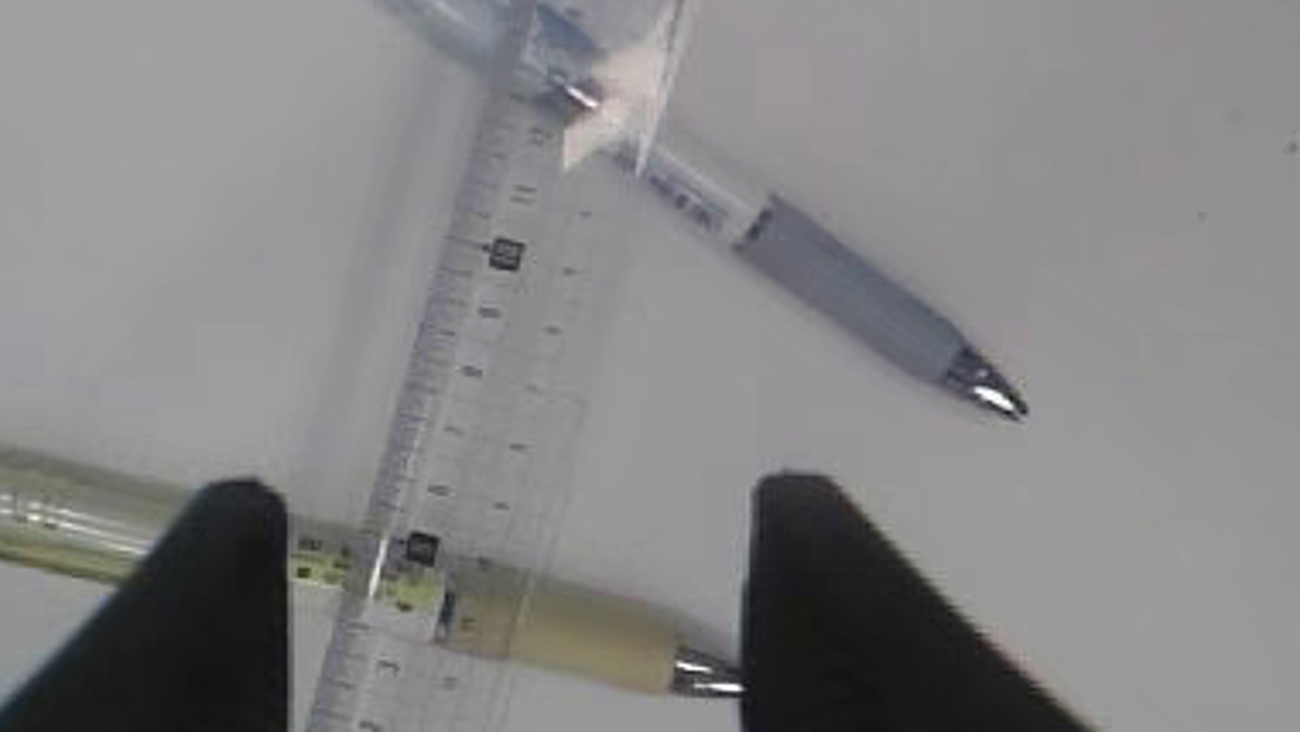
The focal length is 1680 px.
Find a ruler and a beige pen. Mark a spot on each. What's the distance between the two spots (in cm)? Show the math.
Ruler: at (477, 453), depth ≈ 28.1 cm
Beige pen: at (39, 511), depth ≈ 27.3 cm
Gap across the image ≈ 7.1 cm
Depth gap = 28.1 - 27.3 = 0.8 cm
Straight-line distance = √(gap across the image² + depth gap²) = √(7.1² + 0.8²) = 7.1 cm
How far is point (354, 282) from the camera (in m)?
0.280
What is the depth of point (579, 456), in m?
0.281
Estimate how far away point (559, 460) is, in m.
0.281
